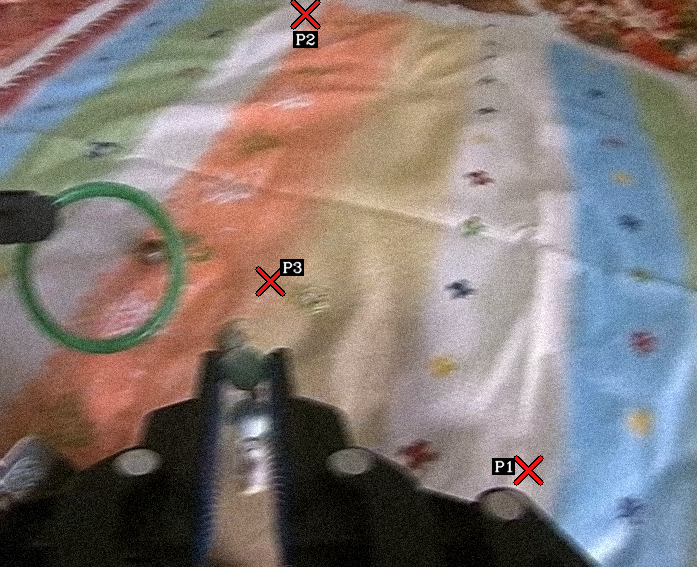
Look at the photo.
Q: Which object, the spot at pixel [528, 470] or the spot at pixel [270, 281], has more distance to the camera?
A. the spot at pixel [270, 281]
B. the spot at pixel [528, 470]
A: A. the spot at pixel [270, 281]
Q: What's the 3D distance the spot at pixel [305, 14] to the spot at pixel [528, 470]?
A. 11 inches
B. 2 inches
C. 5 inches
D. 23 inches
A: D. 23 inches
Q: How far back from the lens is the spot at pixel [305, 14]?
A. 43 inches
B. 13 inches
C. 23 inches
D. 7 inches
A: C. 23 inches
